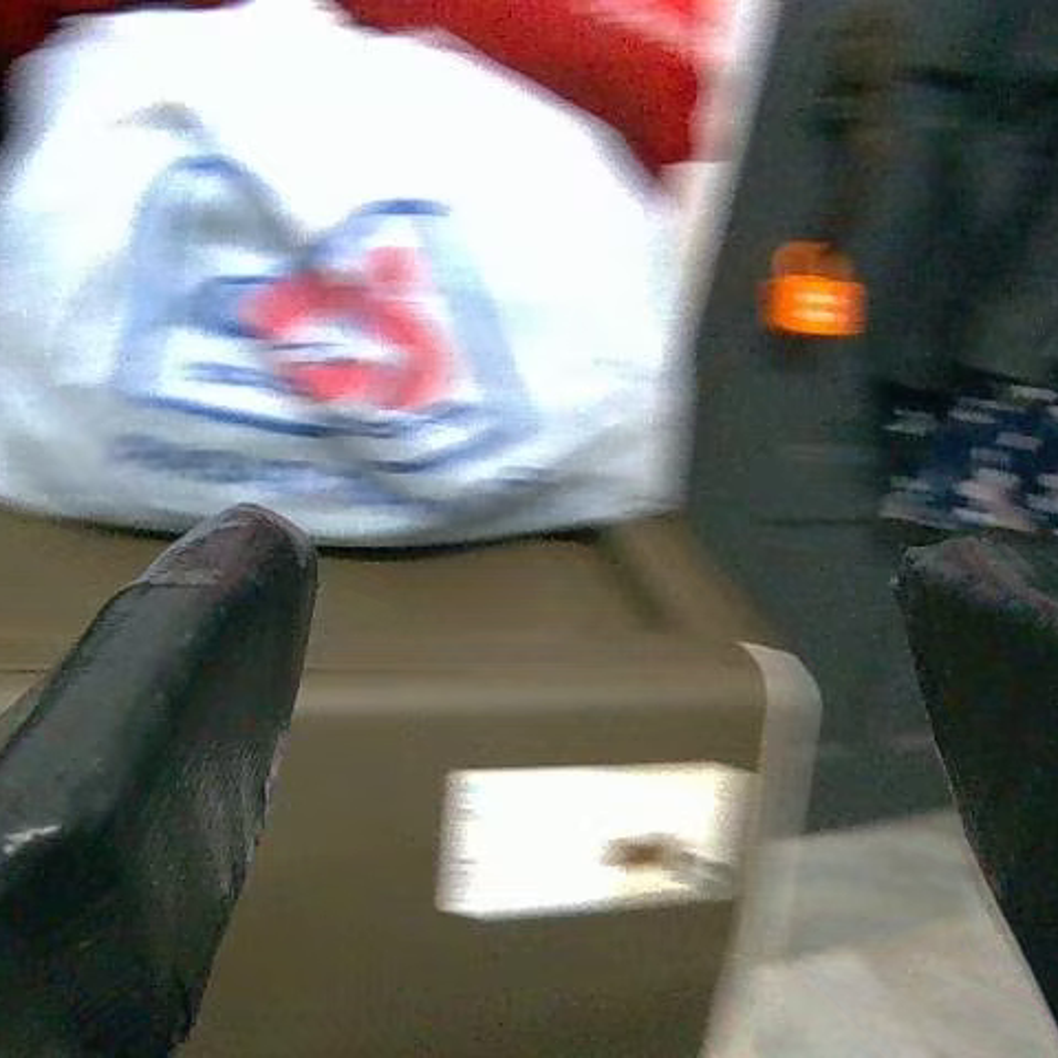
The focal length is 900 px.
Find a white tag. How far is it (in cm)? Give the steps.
Location: (638, 836)
Edges: (442, 845), (744, 836)
Span in pixels = sqrt((744 - 442)**2 + (845 - 836)**2) = 302 px
Actual span ~ 11.0 cm
Distance = focal length * actual span / span in pixels = 900 * 11.0 / 302 = 32.8 cm
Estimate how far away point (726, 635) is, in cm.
34.3
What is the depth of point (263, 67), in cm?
36.3
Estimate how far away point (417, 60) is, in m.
0.403
